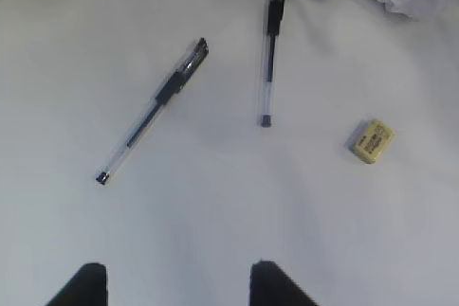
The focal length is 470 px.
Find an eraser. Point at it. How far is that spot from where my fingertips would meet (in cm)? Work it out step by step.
Where the fingertips would meet: pixel (180, 295), depth: about 12.0 cm
Eraser: pixel (372, 140), depth: about 39.6 cm
Forward = object depth - fingertip depth = 39.6 - 12.0 = 27.6 cm
Right of the fingertips: about 16.7 cm
Down from the fingertips: about -5.9 cm
Distance = sqrt(forward^2 + right^2 + down^2) = sqrt(27.6^2 + 16.7^2 + (-5.9)^2) = 32.8 cm
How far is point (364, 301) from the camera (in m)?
0.382
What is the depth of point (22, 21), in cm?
38.6
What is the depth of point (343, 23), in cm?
42.4
